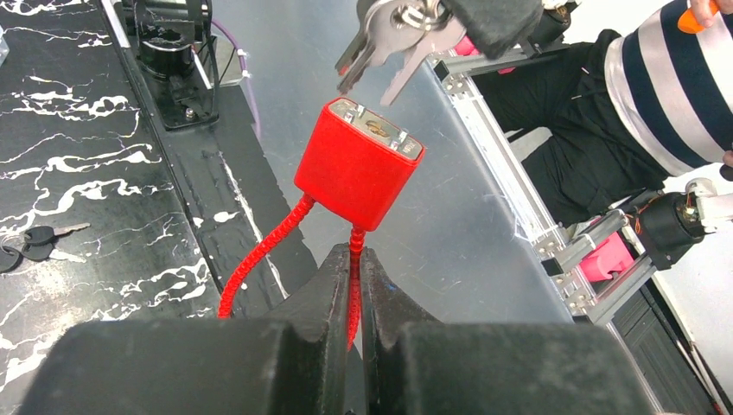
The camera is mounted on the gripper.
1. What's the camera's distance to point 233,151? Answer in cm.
About 49.8 cm.
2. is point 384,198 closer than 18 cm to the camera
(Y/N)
Y.
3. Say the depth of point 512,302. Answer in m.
About 0.604 m.
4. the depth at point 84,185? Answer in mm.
About 413 mm.
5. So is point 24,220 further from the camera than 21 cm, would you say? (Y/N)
Y.
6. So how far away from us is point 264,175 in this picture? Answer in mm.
About 504 mm.
